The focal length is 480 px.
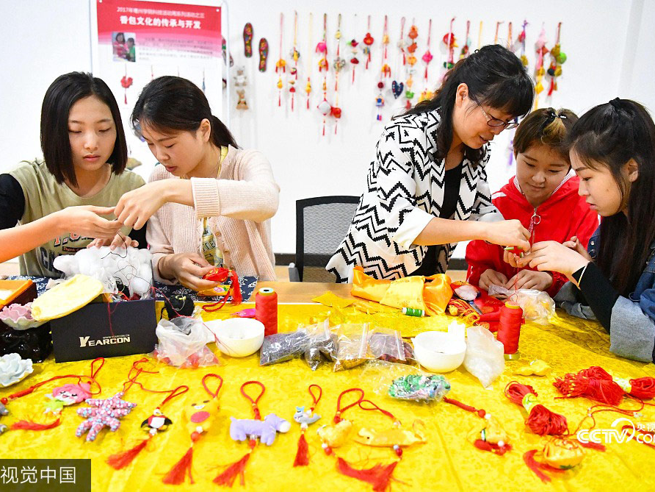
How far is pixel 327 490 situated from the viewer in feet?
2.67

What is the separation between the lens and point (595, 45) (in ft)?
12.1

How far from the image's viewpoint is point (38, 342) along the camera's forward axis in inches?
46.3

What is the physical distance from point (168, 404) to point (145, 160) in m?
3.13

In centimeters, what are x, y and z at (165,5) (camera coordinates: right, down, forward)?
(-114, -170, 345)

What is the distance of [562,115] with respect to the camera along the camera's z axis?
1730 millimetres

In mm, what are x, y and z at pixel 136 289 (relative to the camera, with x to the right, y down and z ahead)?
(-529, 120, 1354)

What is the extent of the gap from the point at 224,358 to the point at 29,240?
0.70 meters

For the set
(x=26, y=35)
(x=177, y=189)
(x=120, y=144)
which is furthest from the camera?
(x=26, y=35)

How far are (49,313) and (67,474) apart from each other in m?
0.44

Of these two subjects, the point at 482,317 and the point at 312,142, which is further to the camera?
the point at 312,142

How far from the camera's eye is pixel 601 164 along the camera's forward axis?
51.5 inches

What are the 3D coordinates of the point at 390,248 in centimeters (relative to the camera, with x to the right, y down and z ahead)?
(22, 1, 170)

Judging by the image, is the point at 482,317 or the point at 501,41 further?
the point at 501,41

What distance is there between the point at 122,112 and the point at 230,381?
311cm

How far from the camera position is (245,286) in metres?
1.69

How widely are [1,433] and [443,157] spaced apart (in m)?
1.43

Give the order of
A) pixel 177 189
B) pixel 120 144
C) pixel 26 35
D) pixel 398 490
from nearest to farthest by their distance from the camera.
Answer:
pixel 398 490 → pixel 177 189 → pixel 120 144 → pixel 26 35

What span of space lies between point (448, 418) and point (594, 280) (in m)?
0.63

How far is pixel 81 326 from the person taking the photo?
1.17 metres

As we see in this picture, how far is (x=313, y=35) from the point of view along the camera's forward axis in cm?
361

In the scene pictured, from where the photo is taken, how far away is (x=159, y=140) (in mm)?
1580

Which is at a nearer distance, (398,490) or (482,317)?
(398,490)
